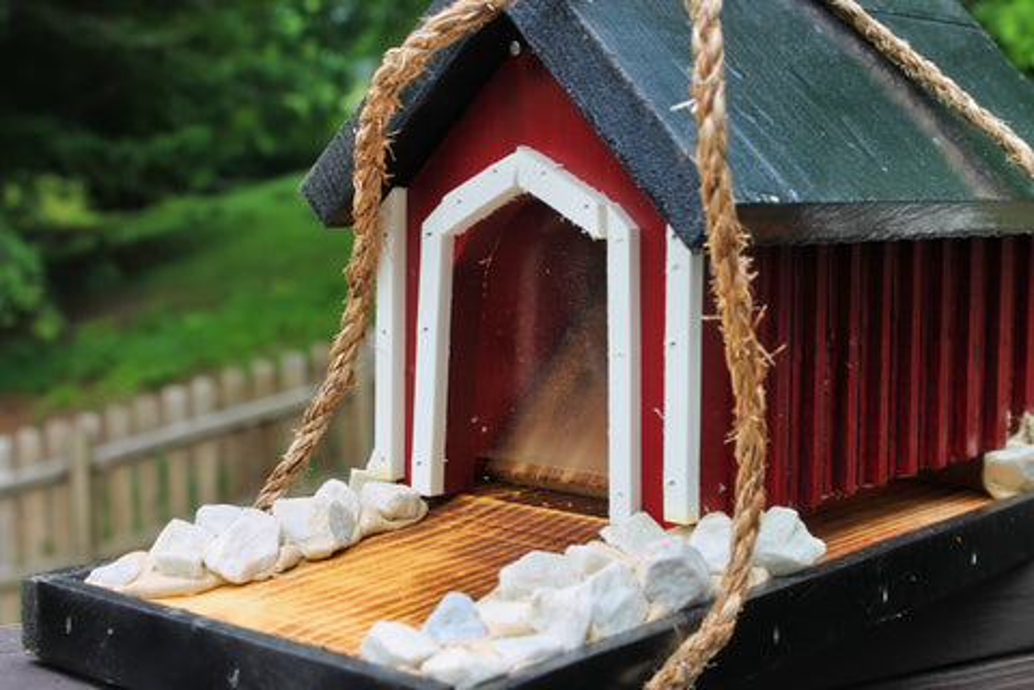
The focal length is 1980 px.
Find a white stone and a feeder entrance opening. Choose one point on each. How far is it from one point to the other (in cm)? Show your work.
White stone: at (315, 525), depth ≈ 57.8 cm
Feeder entrance opening: at (531, 352), depth ≈ 63.6 cm
Offset in the image plane ≈ 8.1 cm
Depth offset = 63.6 - 57.8 = 5.8 cm
Straight-line distance = sqrt(offset in the image plane^2 + depth offset^2) = sqrt(8.1^2 + 5.8^2) = 10.0 cm
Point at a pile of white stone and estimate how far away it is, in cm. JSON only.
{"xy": [259, 537], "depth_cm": 56.1}
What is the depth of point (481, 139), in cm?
59.7
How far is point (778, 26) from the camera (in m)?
0.603
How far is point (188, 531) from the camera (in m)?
0.560
